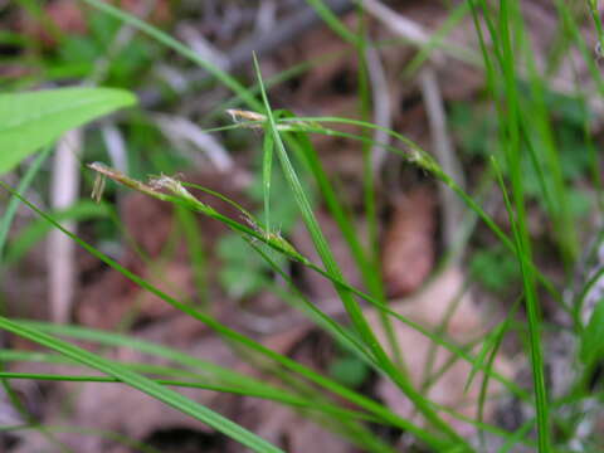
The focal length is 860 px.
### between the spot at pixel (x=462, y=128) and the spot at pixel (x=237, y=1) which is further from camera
the spot at pixel (x=237, y=1)

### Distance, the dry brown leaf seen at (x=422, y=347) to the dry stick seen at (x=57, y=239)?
8.7 cm

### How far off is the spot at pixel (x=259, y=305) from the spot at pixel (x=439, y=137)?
5.5 cm

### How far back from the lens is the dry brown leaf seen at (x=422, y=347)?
17.4 cm

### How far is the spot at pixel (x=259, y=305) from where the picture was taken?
19.0 cm

